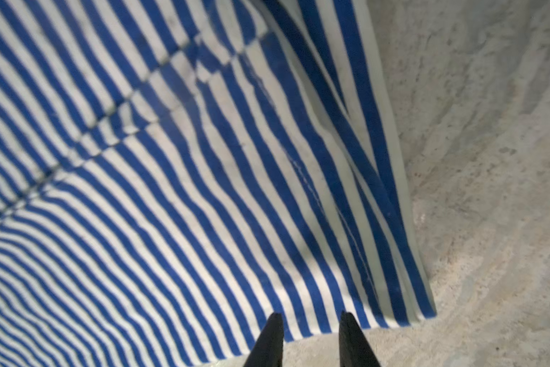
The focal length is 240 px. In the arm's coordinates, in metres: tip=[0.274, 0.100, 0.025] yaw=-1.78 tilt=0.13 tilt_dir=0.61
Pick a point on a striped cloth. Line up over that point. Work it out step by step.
Striped cloth: at (182, 187)
Going straight down, the gripper lands at: (309, 296)
Error right in the picture ≈ -0.047 m
Error up in the picture ≈ 0.048 m
Picture right, in the arm's axes = (cos(yaw), sin(yaw)) = (cos(-1.78), sin(-1.78)) = (-0.208, -0.978)
Picture up, in the arm's axes = (-sin(yaw), cos(yaw)) = (0.978, -0.208)
Move = error right · picture right + error up · picture up = -0.047 · (-0.208, -0.978) + 0.048 · (0.978, -0.208) = (0.057, 0.036) m
Goal = tip + move = (0.274, 0.100) + (0.057, 0.036) = (0.331, 0.136) m
Distance to move = √(0.057² + 0.036²) = 0.067 m
Lined up to begin with (within 0.02 m)? 0.067 ≥ 0.02, so no
